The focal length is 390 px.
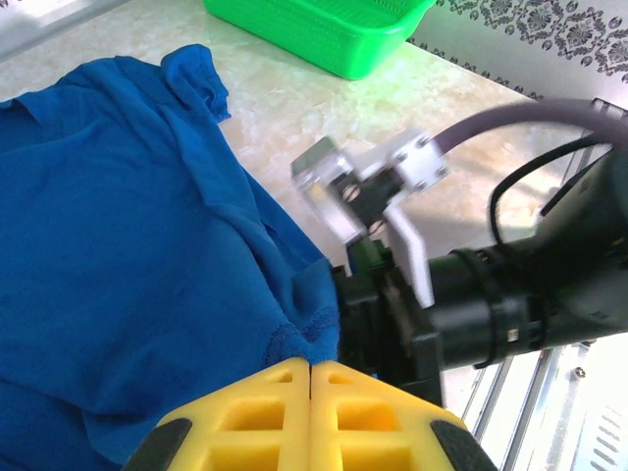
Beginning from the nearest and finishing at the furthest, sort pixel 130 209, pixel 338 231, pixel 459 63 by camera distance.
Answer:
pixel 338 231 → pixel 130 209 → pixel 459 63

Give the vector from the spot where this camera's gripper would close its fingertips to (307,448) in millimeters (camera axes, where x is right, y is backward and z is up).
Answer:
(-1, 37, 3)

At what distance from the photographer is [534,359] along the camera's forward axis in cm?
36.0

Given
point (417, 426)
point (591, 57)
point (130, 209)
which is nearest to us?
point (417, 426)

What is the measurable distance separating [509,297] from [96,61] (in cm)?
54.3

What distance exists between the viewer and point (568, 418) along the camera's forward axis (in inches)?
13.14

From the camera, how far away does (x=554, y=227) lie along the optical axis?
154mm

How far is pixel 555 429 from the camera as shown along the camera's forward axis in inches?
12.92

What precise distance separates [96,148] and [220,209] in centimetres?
18.9

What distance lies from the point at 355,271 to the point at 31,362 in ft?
0.947

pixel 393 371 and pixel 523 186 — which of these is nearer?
pixel 393 371

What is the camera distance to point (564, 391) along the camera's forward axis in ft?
1.135

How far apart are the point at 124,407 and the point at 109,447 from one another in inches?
1.09

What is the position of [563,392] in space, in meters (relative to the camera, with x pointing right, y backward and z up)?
(0.232, -0.345, -0.140)

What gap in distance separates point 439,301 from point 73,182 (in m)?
0.403

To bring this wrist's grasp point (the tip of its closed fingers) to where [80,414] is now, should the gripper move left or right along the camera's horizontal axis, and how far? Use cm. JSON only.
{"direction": "left", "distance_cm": 17.7}

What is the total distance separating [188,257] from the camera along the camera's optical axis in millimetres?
373

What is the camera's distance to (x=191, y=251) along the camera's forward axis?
377 millimetres

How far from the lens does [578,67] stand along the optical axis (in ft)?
1.873

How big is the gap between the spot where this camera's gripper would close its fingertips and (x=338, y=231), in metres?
0.077

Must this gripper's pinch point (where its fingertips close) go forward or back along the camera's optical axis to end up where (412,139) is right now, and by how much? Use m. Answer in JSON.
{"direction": "forward", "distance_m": 0.047}

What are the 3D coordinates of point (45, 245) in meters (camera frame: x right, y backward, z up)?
(-0.255, -0.372, -0.007)

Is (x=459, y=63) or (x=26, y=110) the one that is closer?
(x=26, y=110)

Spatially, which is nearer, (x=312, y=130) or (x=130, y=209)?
(x=130, y=209)

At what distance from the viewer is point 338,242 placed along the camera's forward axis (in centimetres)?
41.1

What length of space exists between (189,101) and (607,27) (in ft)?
1.869

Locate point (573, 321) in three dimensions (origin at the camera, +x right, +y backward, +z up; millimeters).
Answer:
(122, -175, -38)
